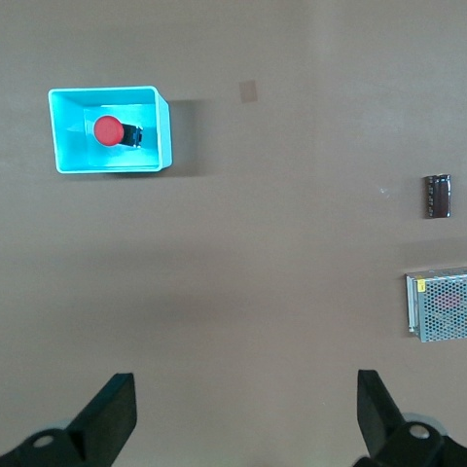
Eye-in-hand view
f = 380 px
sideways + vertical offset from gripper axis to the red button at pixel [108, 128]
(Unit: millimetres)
It's 202 millimetres left and 174 millimetres up.

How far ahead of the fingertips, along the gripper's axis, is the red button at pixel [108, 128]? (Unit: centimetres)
33.6 centimetres ahead.

